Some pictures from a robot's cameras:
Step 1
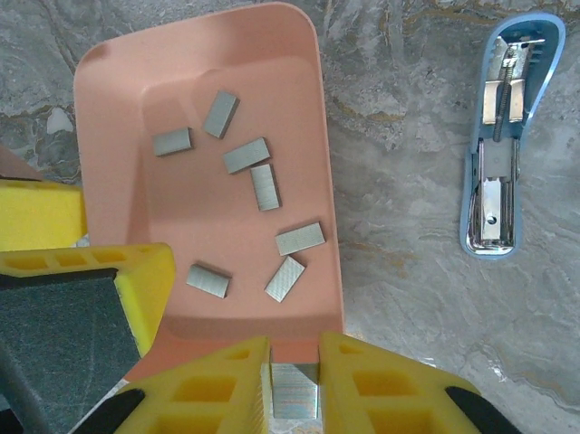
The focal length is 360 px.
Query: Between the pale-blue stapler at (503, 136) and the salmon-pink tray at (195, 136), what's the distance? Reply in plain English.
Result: Straight-line distance, the pale-blue stapler at (503, 136) to the salmon-pink tray at (195, 136): 166 mm.
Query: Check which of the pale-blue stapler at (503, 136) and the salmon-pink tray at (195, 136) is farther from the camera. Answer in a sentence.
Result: For the pale-blue stapler at (503, 136) versus the salmon-pink tray at (195, 136), the deeper object is the salmon-pink tray.
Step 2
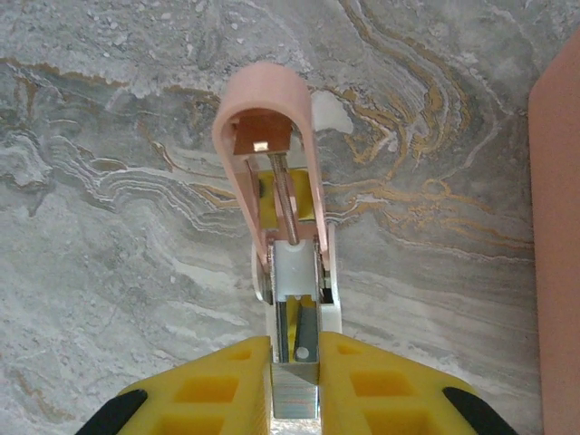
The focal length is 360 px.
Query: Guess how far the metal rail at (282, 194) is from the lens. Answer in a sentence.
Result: The estimated depth of the metal rail at (282, 194) from the camera is 98 mm.
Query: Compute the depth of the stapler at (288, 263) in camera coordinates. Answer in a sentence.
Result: The stapler at (288, 263) appears at a camera distance of 115 mm.
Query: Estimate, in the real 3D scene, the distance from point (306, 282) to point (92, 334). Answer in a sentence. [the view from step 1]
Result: A straight line from point (306, 282) to point (92, 334) would be 120 mm long.
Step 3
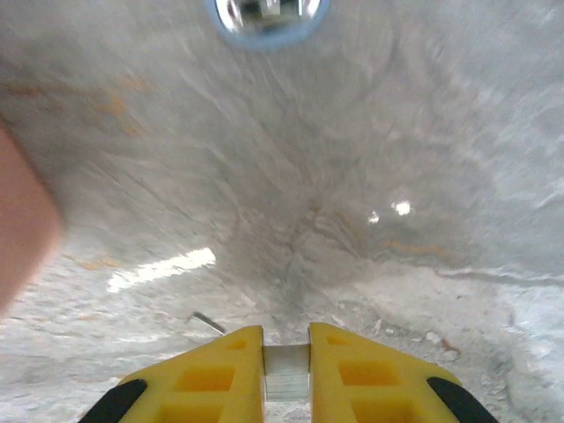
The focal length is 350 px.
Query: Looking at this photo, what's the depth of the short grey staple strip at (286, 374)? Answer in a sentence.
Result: The short grey staple strip at (286, 374) has a depth from the camera of 94 mm.
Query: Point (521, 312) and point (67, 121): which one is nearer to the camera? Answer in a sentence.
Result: The nearer to the camera, of point (521, 312) and point (67, 121), is point (67, 121).
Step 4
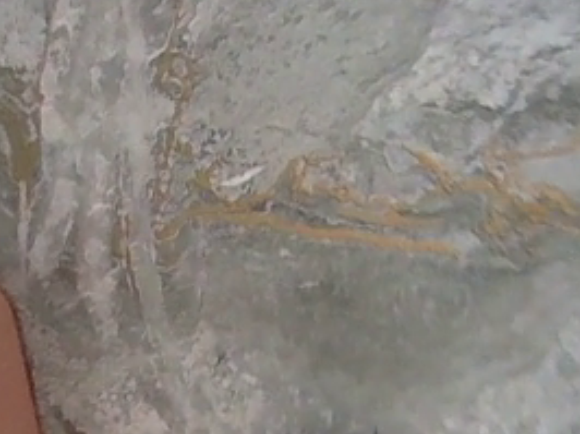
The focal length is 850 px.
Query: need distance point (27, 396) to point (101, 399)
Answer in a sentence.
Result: Taking depth into account, point (27, 396) and point (101, 399) are 22 mm apart.
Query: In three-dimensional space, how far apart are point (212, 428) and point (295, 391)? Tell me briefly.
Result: Straight-line distance, point (212, 428) to point (295, 391): 23 mm.
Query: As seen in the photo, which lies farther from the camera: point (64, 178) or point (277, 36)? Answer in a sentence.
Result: Comparing point (64, 178) with point (277, 36), the object at greater depth is point (64, 178).
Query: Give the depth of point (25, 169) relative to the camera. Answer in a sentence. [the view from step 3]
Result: From the lens, point (25, 169) is about 90 mm away.
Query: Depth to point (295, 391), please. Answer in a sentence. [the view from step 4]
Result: From where the picture was taken, point (295, 391) is about 171 mm away.
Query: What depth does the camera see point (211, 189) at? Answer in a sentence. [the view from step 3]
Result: As far as I can tell, point (211, 189) is 97 mm from the camera.
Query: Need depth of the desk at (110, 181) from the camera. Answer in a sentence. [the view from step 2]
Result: Measured from the camera, the desk at (110, 181) is 151 mm away.
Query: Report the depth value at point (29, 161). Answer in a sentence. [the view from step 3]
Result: The z-distance from the camera to point (29, 161) is 93 mm.
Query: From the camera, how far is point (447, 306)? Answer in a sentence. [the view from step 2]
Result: The range from the camera to point (447, 306) is 127 mm.
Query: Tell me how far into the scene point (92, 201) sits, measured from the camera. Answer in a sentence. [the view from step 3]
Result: The distance from the camera to point (92, 201) is 98 mm.
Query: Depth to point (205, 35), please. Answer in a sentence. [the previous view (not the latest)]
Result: The camera depth at point (205, 35) is 82 mm.
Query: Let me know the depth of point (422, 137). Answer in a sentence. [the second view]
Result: The image puts point (422, 137) at a depth of 132 mm.
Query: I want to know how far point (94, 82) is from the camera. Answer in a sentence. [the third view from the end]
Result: Along the camera's viewing axis, point (94, 82) is 155 mm out.
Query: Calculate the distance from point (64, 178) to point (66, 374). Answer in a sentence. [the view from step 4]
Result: Point (64, 178) and point (66, 374) sit about 47 mm from each other.
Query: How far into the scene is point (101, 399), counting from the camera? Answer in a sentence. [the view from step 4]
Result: Along the camera's viewing axis, point (101, 399) is 195 mm out.
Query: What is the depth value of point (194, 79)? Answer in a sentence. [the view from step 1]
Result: Measured from the camera, point (194, 79) is 214 mm away.
